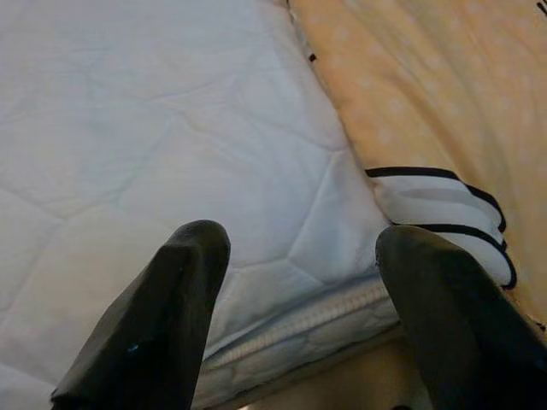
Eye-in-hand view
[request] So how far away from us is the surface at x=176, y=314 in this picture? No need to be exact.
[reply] The z-distance from the camera to the surface at x=176, y=314 is 63 mm.
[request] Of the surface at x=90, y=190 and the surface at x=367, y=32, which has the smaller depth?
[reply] The surface at x=90, y=190 and the surface at x=367, y=32 differ in depth, and the closer of them is the surface at x=90, y=190.
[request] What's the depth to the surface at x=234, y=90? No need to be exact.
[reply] In camera coordinates, the surface at x=234, y=90 has a depth of 275 mm.
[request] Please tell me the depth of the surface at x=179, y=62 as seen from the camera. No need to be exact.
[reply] Relative to the camera, the surface at x=179, y=62 sits at a depth of 288 mm.
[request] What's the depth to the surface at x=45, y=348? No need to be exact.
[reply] From where the picture was taken, the surface at x=45, y=348 is about 204 mm away.
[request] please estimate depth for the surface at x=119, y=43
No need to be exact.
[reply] The range from the camera to the surface at x=119, y=43 is 298 mm.
